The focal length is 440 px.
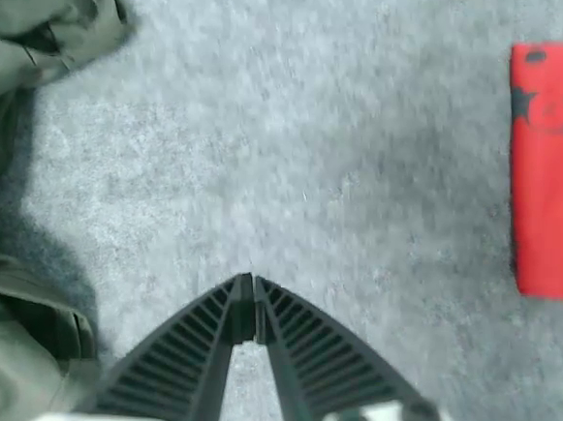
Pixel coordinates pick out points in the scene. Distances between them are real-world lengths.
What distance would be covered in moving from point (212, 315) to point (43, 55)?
7.00 inches

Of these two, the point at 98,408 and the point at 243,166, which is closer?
the point at 98,408

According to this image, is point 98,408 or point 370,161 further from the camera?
point 370,161

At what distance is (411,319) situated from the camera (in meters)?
0.241

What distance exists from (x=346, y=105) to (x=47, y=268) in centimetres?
18.3

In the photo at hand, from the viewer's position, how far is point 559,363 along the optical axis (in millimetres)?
248

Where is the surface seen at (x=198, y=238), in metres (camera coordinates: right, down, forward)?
(-0.045, 0.015, 0.238)

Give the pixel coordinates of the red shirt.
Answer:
(552, 171)

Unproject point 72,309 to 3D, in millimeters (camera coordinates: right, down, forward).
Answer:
(-107, 50, 225)

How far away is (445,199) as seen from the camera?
0.236m

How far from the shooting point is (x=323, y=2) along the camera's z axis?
0.751ft

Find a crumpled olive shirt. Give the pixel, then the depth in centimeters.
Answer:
(29,27), 22.2 centimeters

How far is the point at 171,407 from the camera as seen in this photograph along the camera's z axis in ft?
0.274

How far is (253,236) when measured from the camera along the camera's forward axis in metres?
0.238

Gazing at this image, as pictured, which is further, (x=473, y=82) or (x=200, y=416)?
(x=473, y=82)

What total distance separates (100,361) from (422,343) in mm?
171

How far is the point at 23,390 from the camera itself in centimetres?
20.0

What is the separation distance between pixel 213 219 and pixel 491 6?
7.15 inches

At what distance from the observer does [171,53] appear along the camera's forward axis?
23.1 cm
